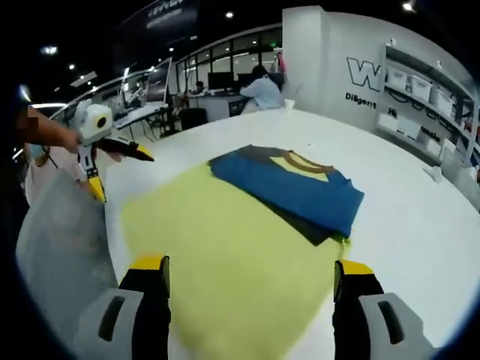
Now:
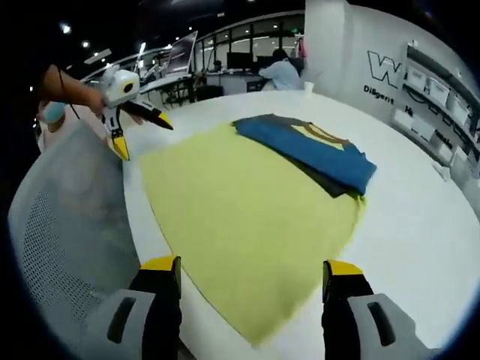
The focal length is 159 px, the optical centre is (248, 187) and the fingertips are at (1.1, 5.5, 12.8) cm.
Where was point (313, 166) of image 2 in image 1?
[292, 210]
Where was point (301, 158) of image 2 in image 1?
[279, 203]
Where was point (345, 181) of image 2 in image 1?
[328, 224]
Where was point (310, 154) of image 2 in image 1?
[289, 196]
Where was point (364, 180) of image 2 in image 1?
[350, 219]
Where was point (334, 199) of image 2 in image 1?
[317, 247]
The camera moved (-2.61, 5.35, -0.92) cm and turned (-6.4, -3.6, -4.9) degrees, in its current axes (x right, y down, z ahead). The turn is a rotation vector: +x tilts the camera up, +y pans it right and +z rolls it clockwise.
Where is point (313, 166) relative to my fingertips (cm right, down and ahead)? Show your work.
In image 1: (292, 210)
Lens distortion: too large to triangulate
Estimated depth ≈ 25.6 cm
Right of the camera ≈ 11.1 cm
Down from the camera ≈ -3.7 cm
Offset = (right, down, depth) - fingertips = (11.1, -3.7, 25.6) - (1.1, 5.5, 12.8) = (10.0, -9.2, 12.8) cm
Between the fingers? no
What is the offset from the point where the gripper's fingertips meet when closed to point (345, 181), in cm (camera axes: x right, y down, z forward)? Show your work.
In image 1: (328, 224)
Lens distortion: too large to triangulate
Estimated depth ≈ 22.3 cm
Right of the camera ≈ 15.6 cm
Down from the camera ≈ -1.0 cm
Offset = (right, down, depth) - fingertips = (15.6, -1.0, 22.3) - (1.1, 5.5, 12.8) = (14.5, -6.5, 9.5) cm
Between the fingers? no
